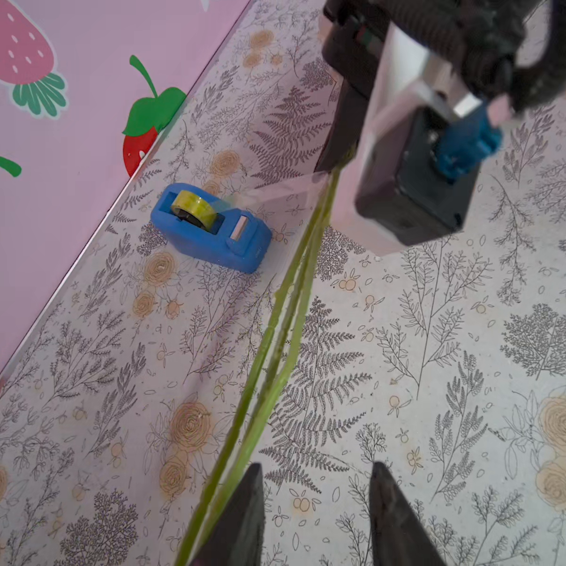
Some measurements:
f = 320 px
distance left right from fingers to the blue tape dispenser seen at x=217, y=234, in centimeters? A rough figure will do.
10 cm left
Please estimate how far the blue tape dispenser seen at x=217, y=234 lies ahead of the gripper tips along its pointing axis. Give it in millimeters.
Approx. 238 mm
